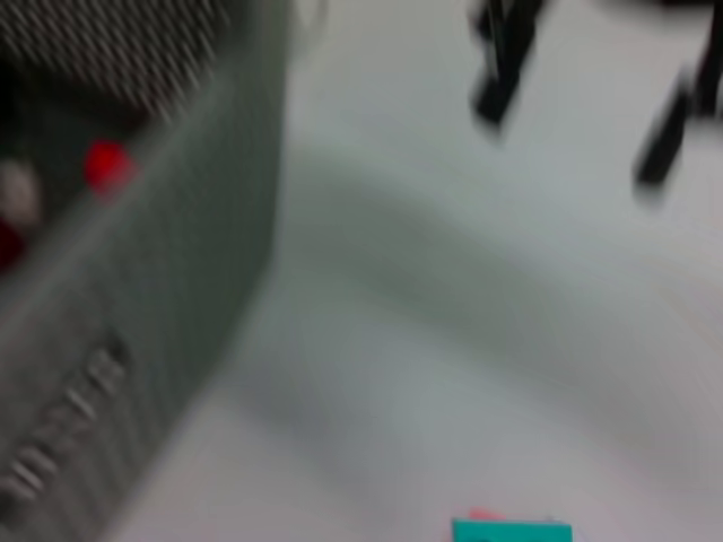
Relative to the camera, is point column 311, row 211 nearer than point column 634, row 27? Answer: yes
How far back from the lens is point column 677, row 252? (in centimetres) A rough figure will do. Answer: 44 cm
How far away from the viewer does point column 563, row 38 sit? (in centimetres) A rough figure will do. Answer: 57 cm
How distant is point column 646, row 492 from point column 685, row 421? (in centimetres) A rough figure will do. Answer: 5 cm
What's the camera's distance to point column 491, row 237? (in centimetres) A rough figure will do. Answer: 42 cm
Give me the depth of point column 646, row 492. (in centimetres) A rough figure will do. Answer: 34 cm
